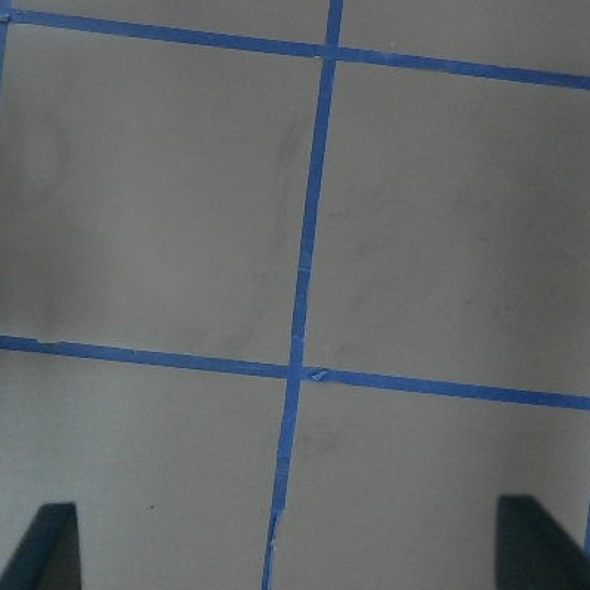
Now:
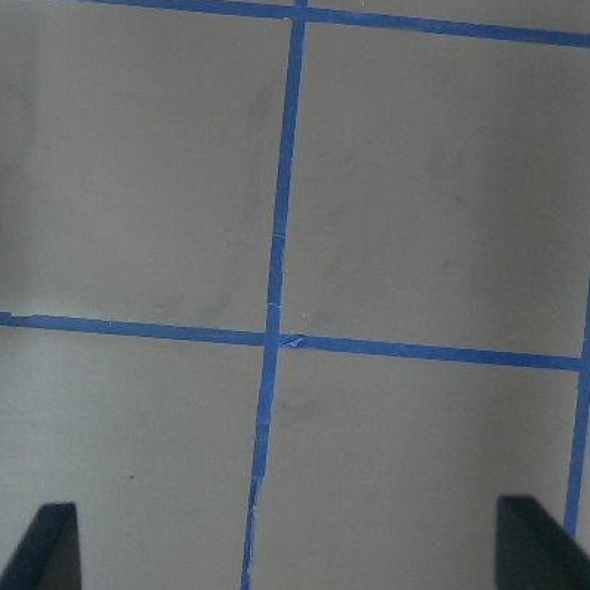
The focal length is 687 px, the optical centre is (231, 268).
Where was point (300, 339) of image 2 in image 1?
[324, 372]
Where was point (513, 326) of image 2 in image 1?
[535, 364]
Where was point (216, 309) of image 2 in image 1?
[241, 341]
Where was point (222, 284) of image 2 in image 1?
[247, 316]
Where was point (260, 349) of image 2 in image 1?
[283, 382]
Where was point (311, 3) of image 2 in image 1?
[342, 43]
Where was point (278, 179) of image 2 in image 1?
[305, 214]
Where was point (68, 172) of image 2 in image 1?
[99, 202]
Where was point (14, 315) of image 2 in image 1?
[40, 342]
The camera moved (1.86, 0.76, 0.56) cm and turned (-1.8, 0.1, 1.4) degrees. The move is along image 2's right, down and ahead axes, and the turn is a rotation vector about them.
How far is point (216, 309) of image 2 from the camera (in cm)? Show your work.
Same point in image 1: (241, 341)
Lens distortion: small
Corrected for the turn = (241, 341) rotated by (1.8, -0.1, -1.4) degrees = (241, 319)
Disparity in x = 241 - 216 = 25 px
Pixels from centre = 241 - 231 = 10 px
Depth = (focal length × move right - pixels from centre × move ahead) / disparity = (687 × 1.86 - 10 × 0.56) / 25 = (1277.82 - 5.6) / 25 = 1272.22 / 25 = 50.9 cm
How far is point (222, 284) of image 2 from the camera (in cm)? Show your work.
Same point in image 1: (247, 316)
Lens distortion: small
Corrected for the turn = (247, 316) rotated by (1.8, -0.1, -1.4) degrees = (247, 294)
Disparity in x = 247 - 222 = 25 px
Pixels from centre = 247 - 231 = 16 px
Depth = (focal length × move right - pixels from centre × move ahead) / disparity = (687 × 1.86 - 16 × 0.56) / 25 = (1277.82 - 8.96) / 25 = 1268.86 / 25 = 50.8 cm
